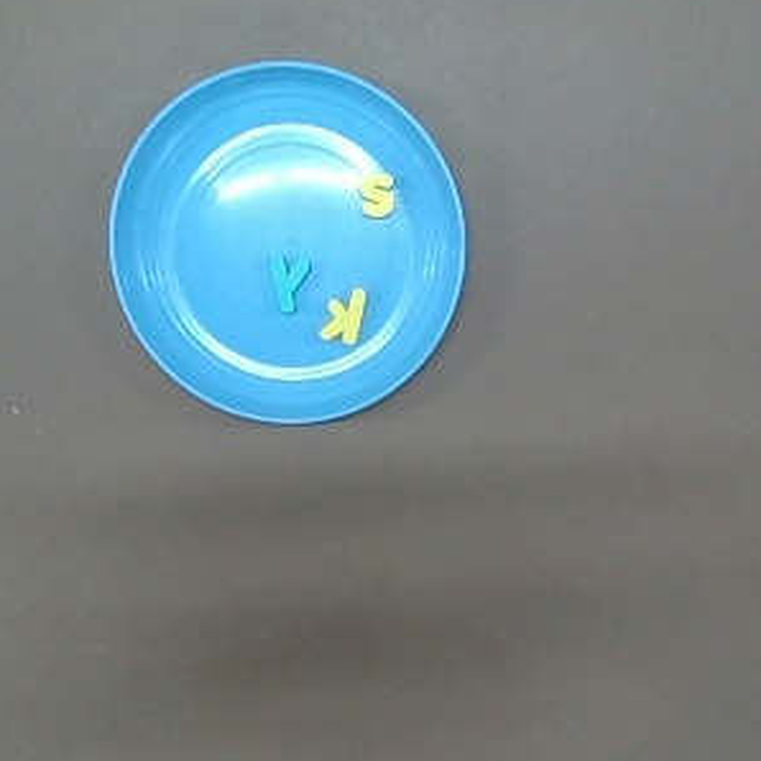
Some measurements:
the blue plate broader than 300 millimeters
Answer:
No.
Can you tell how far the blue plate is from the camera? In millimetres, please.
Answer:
The blue plate sits about 566 millimeters away.
